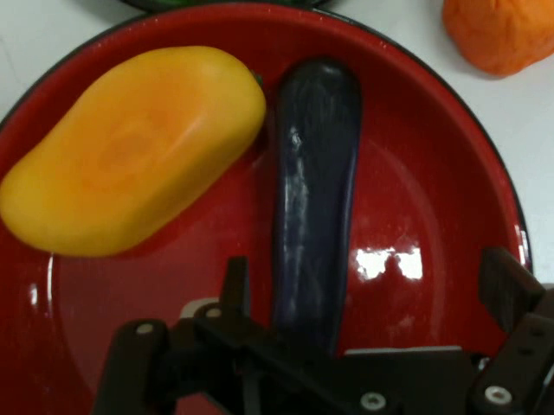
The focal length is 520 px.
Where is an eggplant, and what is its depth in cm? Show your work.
Location: (316, 173)
Edge pixels: (276, 204), (351, 206)
Size in the image = sqrt((351 - 276)^2 + (206 - 204)^2) = 75 px
Real size: about 3.2 cm
Distance from the camera = focal length * real size / size in the image = 520 * 3.2 / 75 = 22.2 cm
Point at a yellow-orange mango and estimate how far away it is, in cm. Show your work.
Location: (131, 156)
Edge pixels: (37, 248), (230, 55)
Size in the image = sqrt((230 - 37)^2 + (248 - 55)^2) = 273 px
Real size: about 11.0 cm
Distance from the camera = focal length * real size / size in the image = 520 * 11.0 / 273 = 21.0 cm
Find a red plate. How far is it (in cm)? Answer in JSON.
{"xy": [433, 173], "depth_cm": 23.7}
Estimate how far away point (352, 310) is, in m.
0.242
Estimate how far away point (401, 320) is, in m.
0.241
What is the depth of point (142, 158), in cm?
19.8
